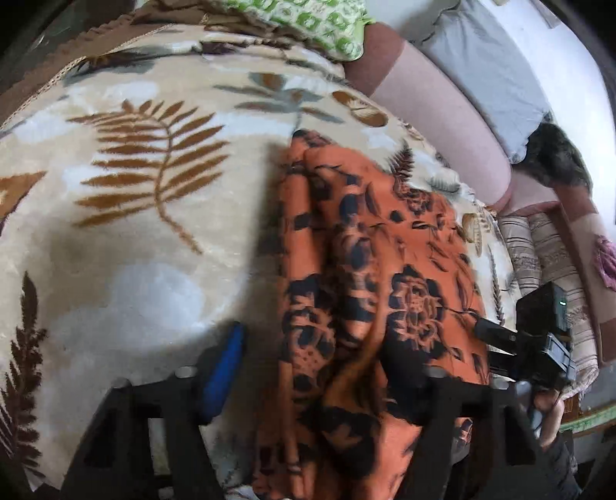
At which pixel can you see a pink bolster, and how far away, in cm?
(434, 114), 47 cm

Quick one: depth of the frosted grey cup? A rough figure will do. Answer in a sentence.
There isn't a frosted grey cup in this view.

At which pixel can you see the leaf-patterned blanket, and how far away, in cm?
(134, 192), 11 cm

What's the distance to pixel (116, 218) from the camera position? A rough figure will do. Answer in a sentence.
The z-distance from the camera to pixel (116, 218) is 10 cm.

